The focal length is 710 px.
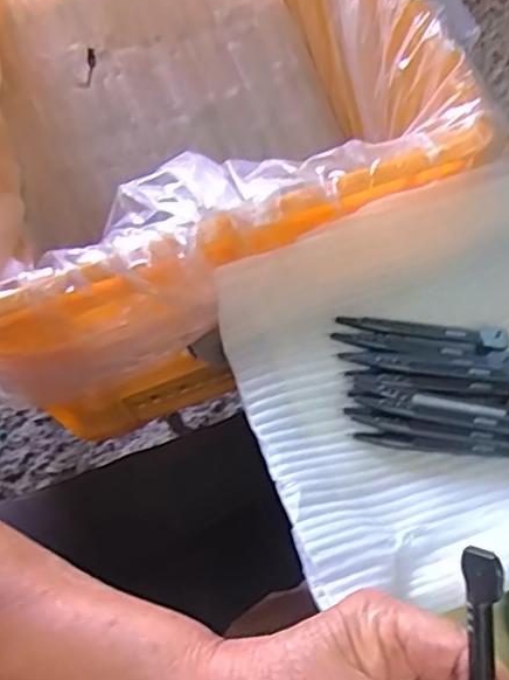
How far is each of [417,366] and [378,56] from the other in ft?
0.796

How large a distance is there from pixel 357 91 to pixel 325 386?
260 millimetres

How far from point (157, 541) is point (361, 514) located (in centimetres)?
15.6

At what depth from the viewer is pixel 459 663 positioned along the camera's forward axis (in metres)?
0.234

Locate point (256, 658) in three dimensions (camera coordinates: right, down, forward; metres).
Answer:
(0.001, 0.116, 0.252)

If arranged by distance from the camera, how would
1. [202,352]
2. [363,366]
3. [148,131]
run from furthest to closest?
[148,131] > [202,352] > [363,366]

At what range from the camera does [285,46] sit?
68.2 centimetres

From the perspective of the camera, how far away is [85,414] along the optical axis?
0.614 m

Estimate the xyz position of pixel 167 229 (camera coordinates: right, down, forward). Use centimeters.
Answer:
(-4.7, -6.0, 40.3)

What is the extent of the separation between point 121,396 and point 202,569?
167 mm

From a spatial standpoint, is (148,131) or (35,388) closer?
(35,388)

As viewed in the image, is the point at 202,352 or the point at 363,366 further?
the point at 202,352

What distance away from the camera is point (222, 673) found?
9.94 inches

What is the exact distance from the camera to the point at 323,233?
406 millimetres

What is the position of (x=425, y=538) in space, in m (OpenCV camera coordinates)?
(0.086, 0.099, 0.342)

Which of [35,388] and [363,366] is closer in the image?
[363,366]

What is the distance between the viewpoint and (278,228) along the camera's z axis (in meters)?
0.409

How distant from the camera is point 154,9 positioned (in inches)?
28.37

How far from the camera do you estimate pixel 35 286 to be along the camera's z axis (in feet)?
1.294

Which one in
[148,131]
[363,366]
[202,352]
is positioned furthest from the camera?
[148,131]

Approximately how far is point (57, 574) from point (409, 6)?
0.396 m

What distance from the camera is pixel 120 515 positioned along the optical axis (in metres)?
0.455
